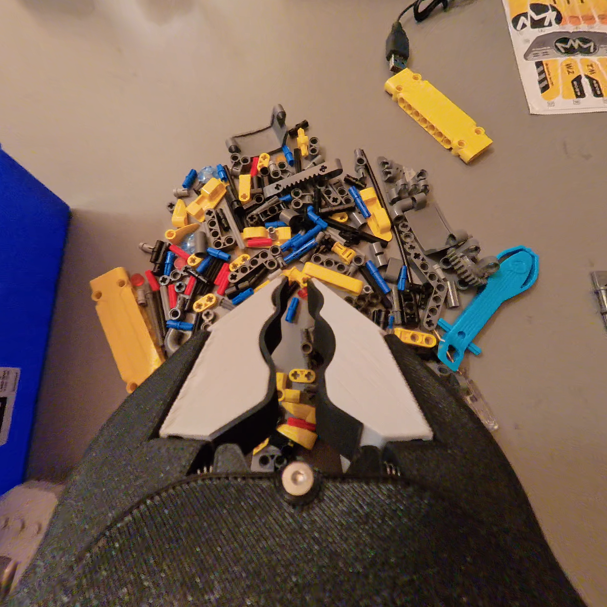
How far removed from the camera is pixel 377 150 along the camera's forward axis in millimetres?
200

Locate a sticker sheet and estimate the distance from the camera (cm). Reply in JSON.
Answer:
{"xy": [567, 48], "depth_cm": 21.6}

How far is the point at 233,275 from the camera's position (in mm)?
172

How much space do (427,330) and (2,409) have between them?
0.781 ft

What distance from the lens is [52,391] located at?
0.163m

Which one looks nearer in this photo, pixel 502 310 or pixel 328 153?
pixel 502 310

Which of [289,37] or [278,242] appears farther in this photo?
[289,37]

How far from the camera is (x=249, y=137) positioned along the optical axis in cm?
20.6

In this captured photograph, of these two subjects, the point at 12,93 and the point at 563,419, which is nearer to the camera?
the point at 563,419

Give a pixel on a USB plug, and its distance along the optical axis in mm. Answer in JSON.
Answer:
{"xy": [398, 49], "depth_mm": 209}

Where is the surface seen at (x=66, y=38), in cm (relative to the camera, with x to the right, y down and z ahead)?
(-21.1, -23.6, 24.3)

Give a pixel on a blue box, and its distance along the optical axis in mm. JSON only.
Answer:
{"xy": [17, 300], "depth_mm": 152}

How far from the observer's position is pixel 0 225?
14.4 centimetres

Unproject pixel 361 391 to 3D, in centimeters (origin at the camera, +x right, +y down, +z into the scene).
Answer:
(1.6, 2.4, 7.4)

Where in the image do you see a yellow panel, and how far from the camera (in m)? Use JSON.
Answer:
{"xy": [124, 328], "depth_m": 0.163}

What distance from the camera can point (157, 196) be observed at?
0.197m

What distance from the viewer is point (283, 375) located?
15.4cm

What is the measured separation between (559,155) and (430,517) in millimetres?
257

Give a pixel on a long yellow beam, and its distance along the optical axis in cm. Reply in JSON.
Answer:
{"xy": [332, 278], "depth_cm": 16.7}

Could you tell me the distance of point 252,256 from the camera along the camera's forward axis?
7.15 inches

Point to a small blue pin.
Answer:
(292,309)

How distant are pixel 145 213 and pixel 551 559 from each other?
24.1 centimetres

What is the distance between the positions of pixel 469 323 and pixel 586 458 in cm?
9.2
